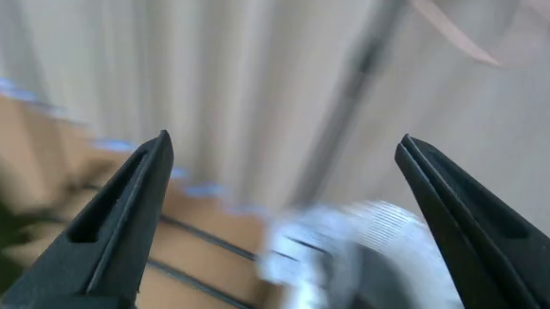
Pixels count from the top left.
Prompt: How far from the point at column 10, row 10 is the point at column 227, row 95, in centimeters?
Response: 63.5 cm

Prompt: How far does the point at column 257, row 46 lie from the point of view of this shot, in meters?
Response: 0.762 m

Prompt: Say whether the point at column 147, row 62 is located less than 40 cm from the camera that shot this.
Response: no

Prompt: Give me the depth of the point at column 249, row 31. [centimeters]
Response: 74.1 cm

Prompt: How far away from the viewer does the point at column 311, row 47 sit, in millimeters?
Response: 715 mm

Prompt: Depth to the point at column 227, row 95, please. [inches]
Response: 35.1 in

